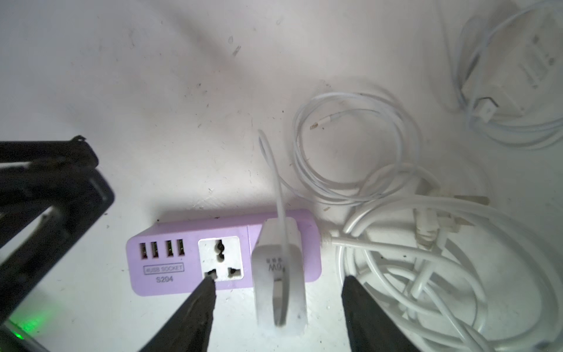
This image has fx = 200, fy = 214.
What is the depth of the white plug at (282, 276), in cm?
11.2
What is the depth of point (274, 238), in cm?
11.4
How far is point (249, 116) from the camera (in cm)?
18.2
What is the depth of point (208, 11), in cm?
17.7
